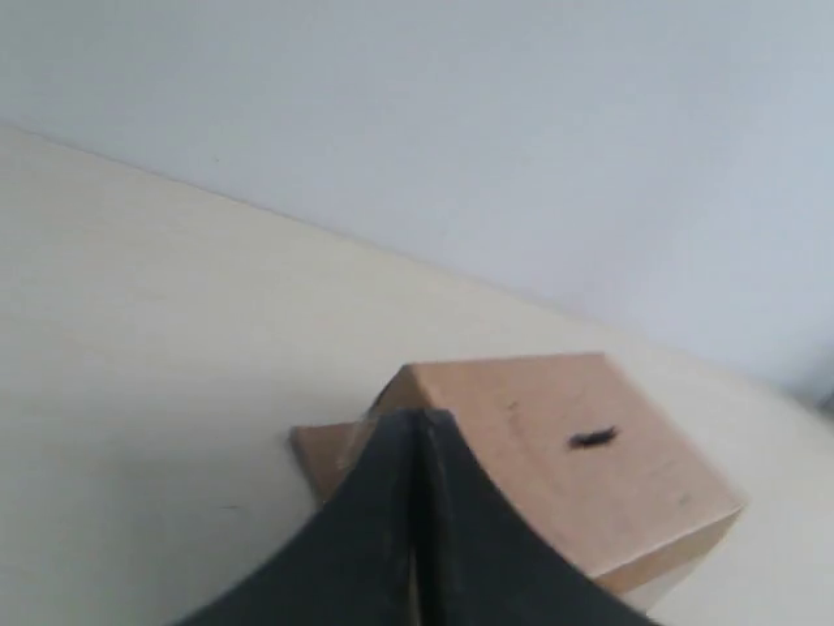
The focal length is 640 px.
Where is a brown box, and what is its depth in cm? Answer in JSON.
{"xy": [635, 505], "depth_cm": 31.8}
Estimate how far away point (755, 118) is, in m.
0.686
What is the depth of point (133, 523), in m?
0.312
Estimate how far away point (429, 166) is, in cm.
66.8
